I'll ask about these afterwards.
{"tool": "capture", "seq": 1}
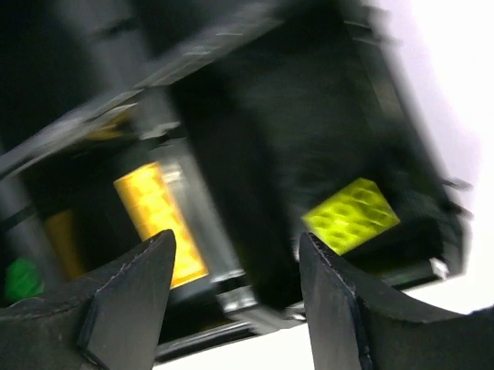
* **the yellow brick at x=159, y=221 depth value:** 27.8 cm.
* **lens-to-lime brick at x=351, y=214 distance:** 23.4 cm.
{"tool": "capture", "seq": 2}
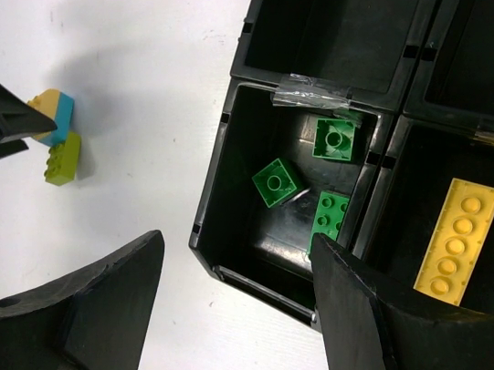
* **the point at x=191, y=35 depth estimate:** 38.1 cm.
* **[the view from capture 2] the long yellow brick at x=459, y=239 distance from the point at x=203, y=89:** 27.1 cm.
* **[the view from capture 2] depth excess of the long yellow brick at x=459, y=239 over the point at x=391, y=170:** 3.7 cm.
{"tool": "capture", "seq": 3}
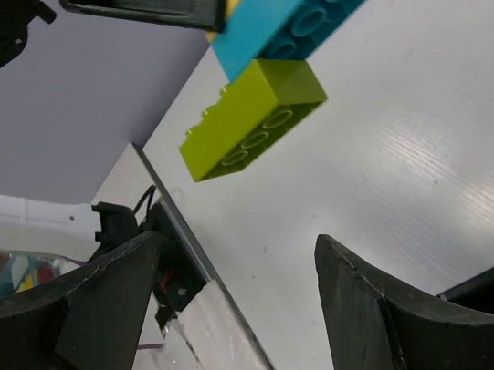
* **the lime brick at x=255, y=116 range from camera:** 13.2 cm.
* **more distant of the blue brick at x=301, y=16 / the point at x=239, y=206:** The point at x=239, y=206.
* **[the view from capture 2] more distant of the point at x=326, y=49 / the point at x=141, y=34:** The point at x=141, y=34.
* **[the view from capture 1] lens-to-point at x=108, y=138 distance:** 24.1 cm.
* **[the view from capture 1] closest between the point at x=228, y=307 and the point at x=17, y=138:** The point at x=228, y=307.
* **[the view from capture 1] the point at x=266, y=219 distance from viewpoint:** 25.6 cm.
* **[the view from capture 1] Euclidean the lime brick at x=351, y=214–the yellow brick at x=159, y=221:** 14.3 cm.
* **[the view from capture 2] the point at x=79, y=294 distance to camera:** 8.1 cm.
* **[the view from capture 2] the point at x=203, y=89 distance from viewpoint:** 37.5 cm.
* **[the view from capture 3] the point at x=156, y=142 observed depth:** 73.1 cm.
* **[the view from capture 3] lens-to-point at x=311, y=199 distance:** 45.6 cm.
